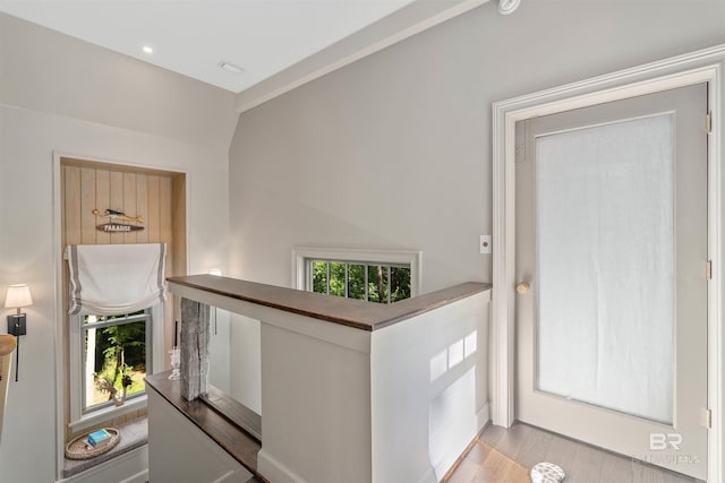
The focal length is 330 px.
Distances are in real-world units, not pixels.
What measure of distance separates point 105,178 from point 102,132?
568 millimetres

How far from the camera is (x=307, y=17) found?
232 cm

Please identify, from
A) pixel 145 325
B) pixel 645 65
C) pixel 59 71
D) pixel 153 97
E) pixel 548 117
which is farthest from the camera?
pixel 145 325

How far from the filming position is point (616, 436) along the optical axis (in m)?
1.67

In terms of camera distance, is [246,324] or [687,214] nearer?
[687,214]

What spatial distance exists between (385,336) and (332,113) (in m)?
2.31

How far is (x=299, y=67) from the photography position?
297 cm

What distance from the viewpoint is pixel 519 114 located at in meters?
1.89

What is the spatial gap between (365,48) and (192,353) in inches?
97.0

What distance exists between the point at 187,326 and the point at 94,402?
8.17 ft

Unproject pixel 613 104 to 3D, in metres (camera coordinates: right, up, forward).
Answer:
(1.26, 0.69, 1.67)

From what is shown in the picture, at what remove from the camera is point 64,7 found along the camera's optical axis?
7.24 ft

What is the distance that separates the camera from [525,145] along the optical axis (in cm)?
194

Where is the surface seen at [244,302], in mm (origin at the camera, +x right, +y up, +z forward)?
(-545, -282, 1522)

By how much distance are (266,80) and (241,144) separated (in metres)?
0.87

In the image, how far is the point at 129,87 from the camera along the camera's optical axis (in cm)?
299

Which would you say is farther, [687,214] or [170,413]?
[170,413]

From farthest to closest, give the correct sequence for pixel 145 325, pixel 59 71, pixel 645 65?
pixel 145 325
pixel 59 71
pixel 645 65

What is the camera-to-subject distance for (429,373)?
1358mm

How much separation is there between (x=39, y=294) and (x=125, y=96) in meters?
1.88

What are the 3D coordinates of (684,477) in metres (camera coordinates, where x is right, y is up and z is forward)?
(1.46, -1.07, 1.50)

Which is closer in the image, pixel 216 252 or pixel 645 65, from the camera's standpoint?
pixel 645 65

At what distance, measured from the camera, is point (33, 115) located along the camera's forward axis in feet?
8.98
